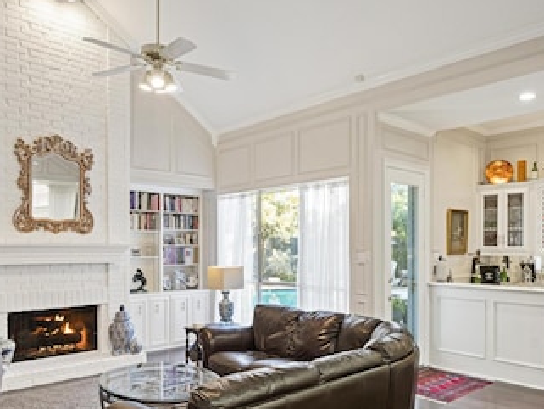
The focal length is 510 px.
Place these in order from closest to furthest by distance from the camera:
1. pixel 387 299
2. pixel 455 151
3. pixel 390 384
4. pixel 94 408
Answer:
pixel 390 384, pixel 94 408, pixel 387 299, pixel 455 151

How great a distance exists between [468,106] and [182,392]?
12.9 ft

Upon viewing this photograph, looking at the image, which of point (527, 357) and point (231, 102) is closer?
point (527, 357)

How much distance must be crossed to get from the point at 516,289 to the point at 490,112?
190 centimetres

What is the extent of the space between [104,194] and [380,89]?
347 cm

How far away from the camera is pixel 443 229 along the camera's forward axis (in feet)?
20.8

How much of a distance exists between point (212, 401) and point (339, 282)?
3.89 meters

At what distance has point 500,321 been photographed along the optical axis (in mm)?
5233

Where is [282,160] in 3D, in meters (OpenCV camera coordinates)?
(0.14, -0.54, 6.53)

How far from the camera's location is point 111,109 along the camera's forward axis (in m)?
6.42

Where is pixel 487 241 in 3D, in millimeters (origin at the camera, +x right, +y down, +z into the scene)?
(2976, 527, 6826)

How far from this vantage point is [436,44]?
4.81 metres

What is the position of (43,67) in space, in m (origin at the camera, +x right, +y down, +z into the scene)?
(-2.55, -1.51, 5.95)

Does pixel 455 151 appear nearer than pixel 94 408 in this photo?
No

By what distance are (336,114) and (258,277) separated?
249 cm

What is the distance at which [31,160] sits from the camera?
227 inches

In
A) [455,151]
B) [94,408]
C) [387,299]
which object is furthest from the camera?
[455,151]

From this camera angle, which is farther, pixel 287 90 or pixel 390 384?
pixel 287 90

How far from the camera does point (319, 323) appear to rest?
14.8ft

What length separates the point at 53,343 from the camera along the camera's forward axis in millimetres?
5862

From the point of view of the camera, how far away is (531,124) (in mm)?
6638

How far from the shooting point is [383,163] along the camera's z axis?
556 centimetres

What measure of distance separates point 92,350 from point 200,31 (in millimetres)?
3935
